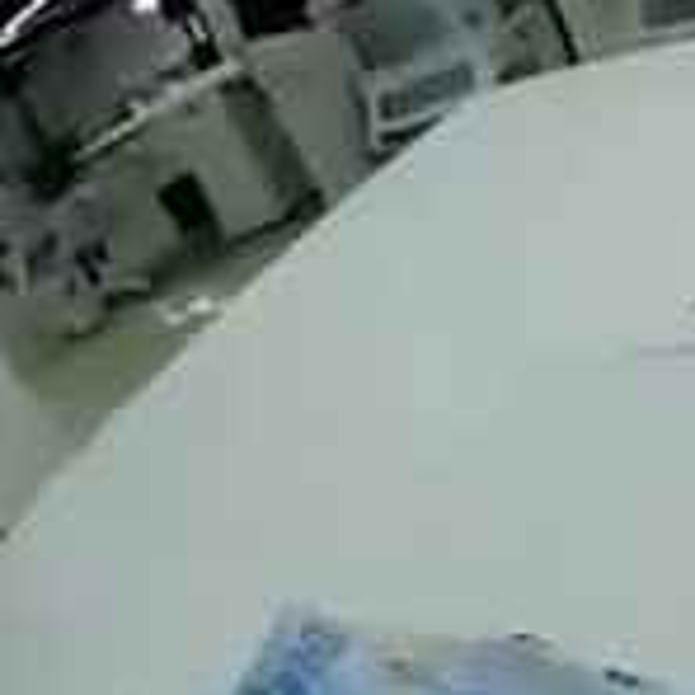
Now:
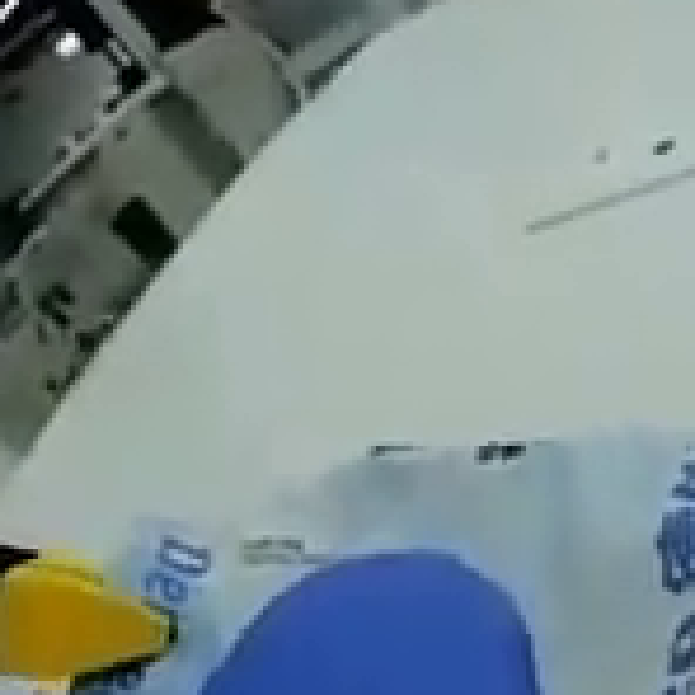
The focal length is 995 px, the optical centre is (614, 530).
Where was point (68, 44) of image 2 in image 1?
[145, 2]
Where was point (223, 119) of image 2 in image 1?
[289, 117]
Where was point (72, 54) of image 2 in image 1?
[148, 13]
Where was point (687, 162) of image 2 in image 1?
out of view
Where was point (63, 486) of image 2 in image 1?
[129, 478]
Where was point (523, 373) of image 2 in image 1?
[598, 494]
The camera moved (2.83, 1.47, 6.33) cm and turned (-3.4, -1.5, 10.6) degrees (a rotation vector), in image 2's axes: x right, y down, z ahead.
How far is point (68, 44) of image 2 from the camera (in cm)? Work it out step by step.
In image 1: (145, 2)
Lens distortion: too large to triangulate
Depth: about 446.7 cm
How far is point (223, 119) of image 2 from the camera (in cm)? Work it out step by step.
In image 1: (289, 117)
Lens distortion: too large to triangulate
Depth: about 322.9 cm
